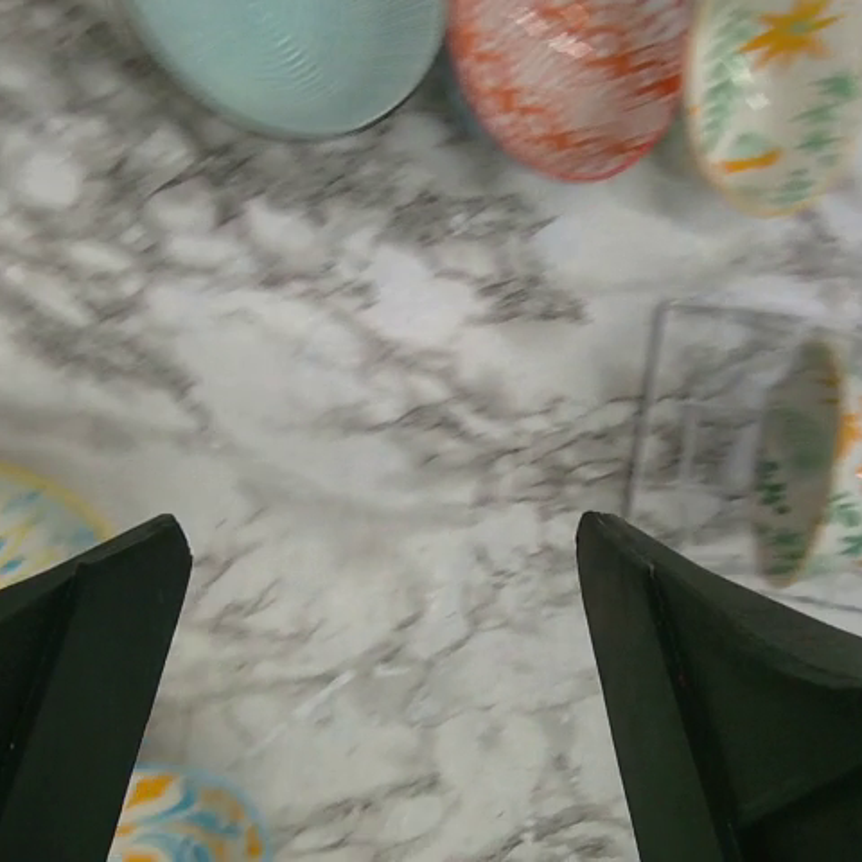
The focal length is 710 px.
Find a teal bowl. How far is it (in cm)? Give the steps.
Location: (288, 67)
Opposite edges: (167, 69), (428, 69)
Apparent span = 428 - 167 = 261 px
Actual span ≈ 9.0 cm
Depth = focal length × actual span / apparent span = 710 × 9.0 / 261 = 24.5 cm
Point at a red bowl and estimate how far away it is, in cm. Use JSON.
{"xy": [571, 81], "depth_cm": 32.4}
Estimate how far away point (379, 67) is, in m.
0.258
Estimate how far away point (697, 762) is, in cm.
8.9
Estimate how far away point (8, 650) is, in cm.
8.2
